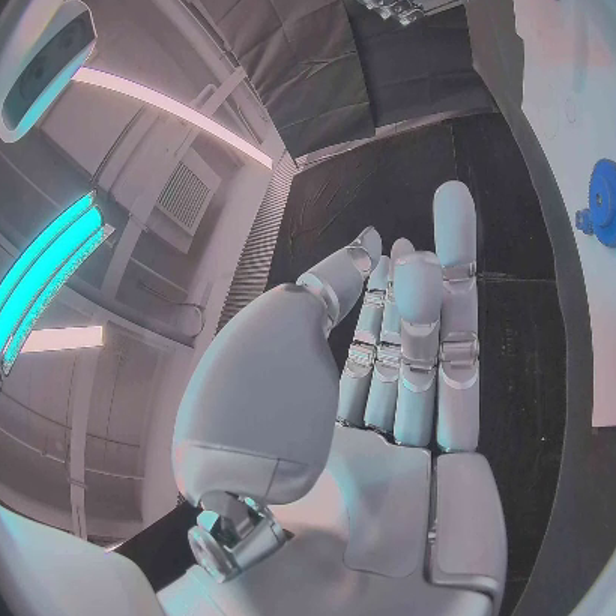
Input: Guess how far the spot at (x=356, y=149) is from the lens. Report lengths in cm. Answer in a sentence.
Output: From the viewpoint of this photo, the spot at (x=356, y=149) is 117.4 cm away.
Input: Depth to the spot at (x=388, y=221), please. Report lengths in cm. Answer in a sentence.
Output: In this image, the depth of the spot at (x=388, y=221) is roughly 87.9 cm.
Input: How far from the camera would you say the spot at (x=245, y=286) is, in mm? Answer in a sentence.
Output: The spot at (x=245, y=286) lies at roughly 1363 mm from the camera.
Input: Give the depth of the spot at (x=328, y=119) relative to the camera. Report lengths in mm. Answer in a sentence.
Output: The spot at (x=328, y=119) appears at a camera distance of 1123 mm.
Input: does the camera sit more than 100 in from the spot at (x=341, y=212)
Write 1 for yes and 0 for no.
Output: 0
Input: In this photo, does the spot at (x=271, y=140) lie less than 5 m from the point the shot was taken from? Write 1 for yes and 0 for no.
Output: 1
